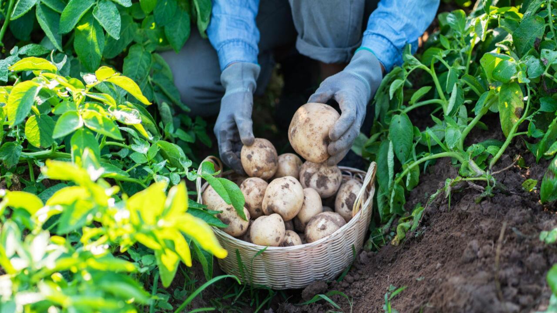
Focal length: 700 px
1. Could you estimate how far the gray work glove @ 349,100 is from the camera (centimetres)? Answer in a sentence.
The depth is 119.8 centimetres.
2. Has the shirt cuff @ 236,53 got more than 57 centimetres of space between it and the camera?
yes
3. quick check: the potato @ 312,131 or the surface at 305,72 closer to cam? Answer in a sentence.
It looks like the potato @ 312,131 is nearer.
